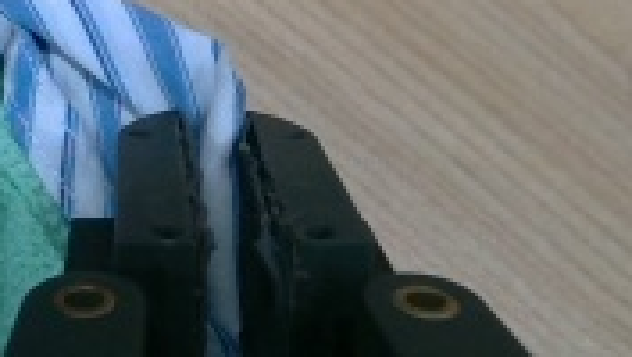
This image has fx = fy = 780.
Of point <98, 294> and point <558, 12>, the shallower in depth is point <98, 294>.
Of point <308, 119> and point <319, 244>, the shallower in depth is point <319, 244>.
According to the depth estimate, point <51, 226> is 3.5 inches from the camera.
